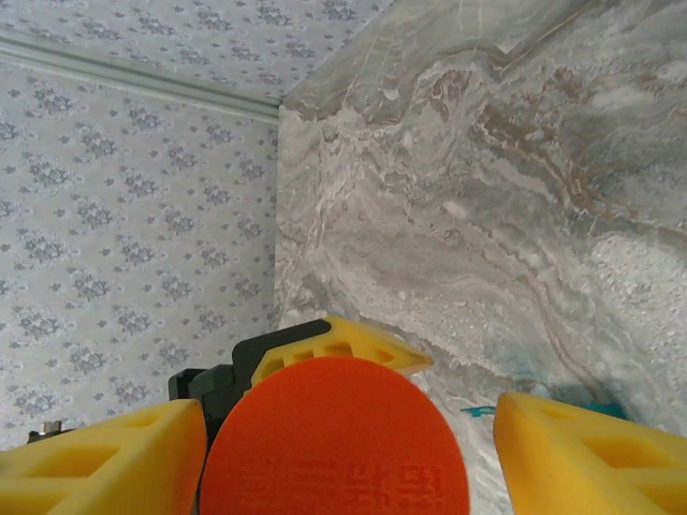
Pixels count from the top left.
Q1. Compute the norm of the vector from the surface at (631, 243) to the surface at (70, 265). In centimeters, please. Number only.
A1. 72.8

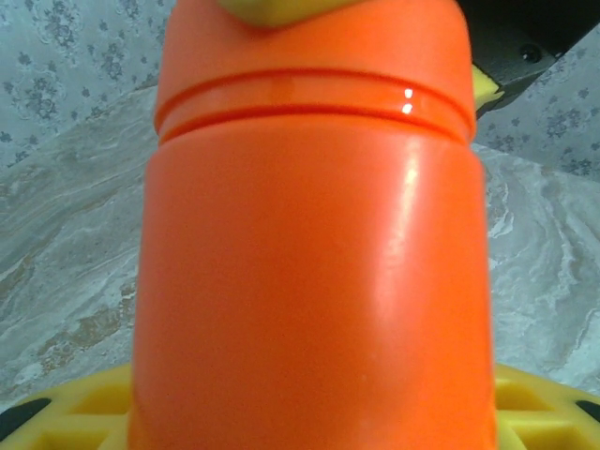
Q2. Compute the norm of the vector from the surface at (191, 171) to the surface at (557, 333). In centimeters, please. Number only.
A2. 38.8

